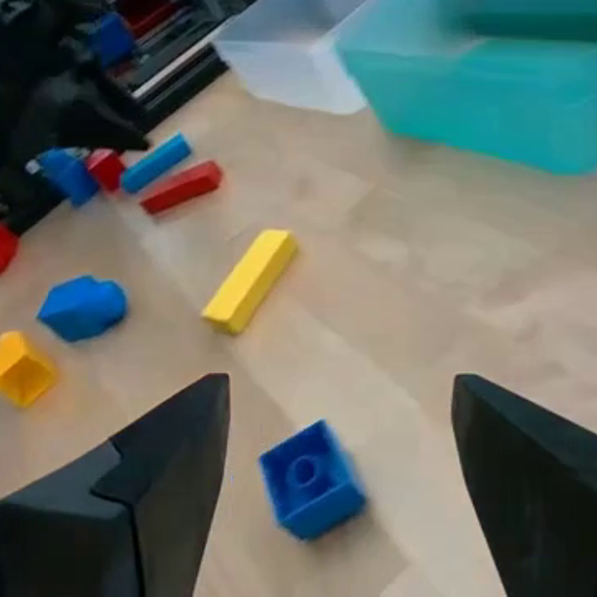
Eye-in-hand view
Query: After rotating the picture half a turn, is the red block @ (x=196, y=181) on the right or left of the small blue cube @ (x=307, y=471)? Format: JSON
Result: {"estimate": "right"}
Query: If someone who confuses left with right were asked to point at the object on the right here, which would they point at, the small blue cube @ (x=307, y=471) or the red block @ (x=196, y=181)? Format: JSON
Result: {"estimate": "the red block"}
Query: Dragging both straight at the camera, does the small blue cube @ (x=307, y=471) reach it before the yellow bar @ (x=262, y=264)? Format: JSON
Result: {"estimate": "yes"}
